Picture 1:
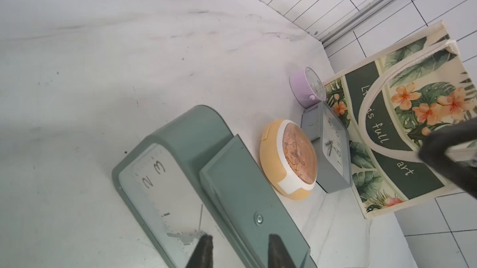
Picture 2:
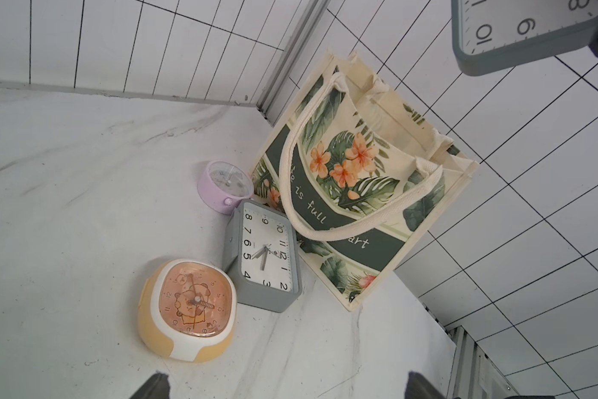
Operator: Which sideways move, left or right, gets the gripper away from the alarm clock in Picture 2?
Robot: right
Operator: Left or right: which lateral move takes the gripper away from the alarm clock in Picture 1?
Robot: left
